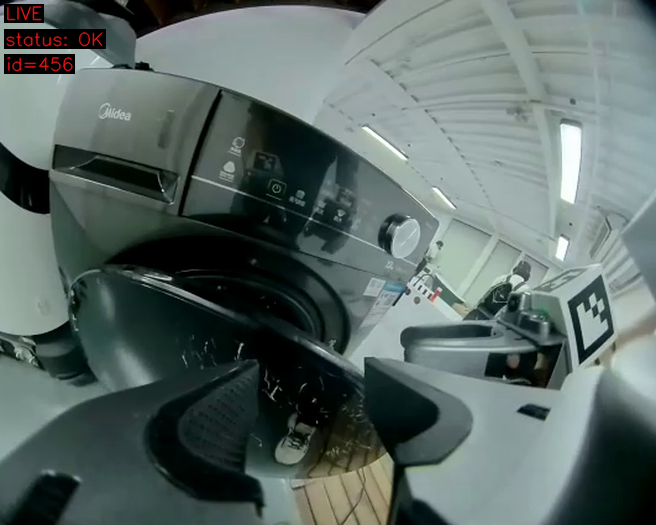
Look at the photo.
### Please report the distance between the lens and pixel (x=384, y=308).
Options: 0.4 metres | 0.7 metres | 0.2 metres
0.4 metres

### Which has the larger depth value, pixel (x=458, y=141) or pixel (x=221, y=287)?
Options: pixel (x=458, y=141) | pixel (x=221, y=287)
pixel (x=458, y=141)

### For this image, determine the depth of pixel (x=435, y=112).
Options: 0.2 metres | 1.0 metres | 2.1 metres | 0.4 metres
2.1 metres

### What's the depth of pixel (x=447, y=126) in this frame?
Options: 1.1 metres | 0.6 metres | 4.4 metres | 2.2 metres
2.2 metres

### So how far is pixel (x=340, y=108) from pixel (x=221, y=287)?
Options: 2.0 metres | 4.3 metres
4.3 metres

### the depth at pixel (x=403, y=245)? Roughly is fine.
0.3 metres.

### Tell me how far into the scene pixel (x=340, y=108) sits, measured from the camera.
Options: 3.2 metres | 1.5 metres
3.2 metres

